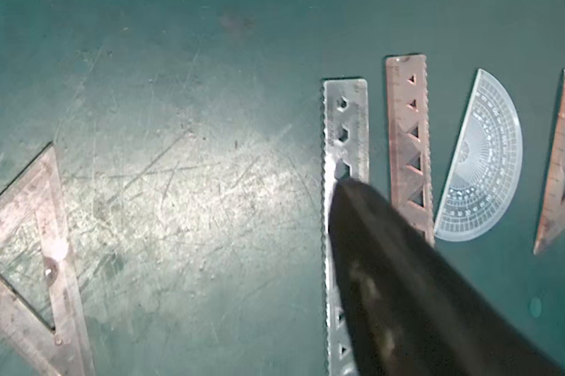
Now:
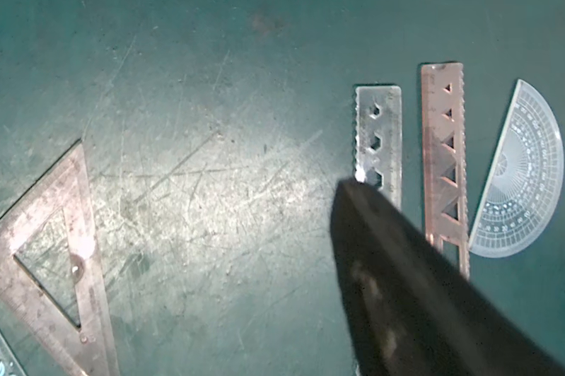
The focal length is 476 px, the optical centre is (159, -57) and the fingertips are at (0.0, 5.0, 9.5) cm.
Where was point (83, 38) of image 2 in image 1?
[53, 41]
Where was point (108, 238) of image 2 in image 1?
[81, 239]
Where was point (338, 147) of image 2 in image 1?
[307, 140]
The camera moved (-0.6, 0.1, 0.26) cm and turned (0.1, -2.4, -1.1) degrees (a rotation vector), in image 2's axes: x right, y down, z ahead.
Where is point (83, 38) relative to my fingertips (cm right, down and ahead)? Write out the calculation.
Match in image 1: (53, 41)
Lens distortion: small
With the camera's turn undone = (53, 41) rotated by (-0.1, 2.4, 1.1) degrees = (72, 39)
Parallax in x = 72 − 83 = -11 px
Pixels from centre = 72 − 159 = -87 px
Depth = (focal length × move right − pixels from centre × move ahead) ÷ parallax = (476 × (-0.6) − (-87) × 0.26) ÷ (-11) = (-285.6 − (-22.62)) ÷ (-11) = -262.98 ÷ (-11) = 23.9 cm
Right of the camera ≈ -3.8 cm
Down from the camera ≈ 4.5 cm
Offset = (right, down, depth) − fingertips = (-3.8, 4.5, 23.9) − (0.0, 5.0, 9.5) = (-3.8, -0.5, 14.4) cm
Would the fingertips close on that exact spot? no
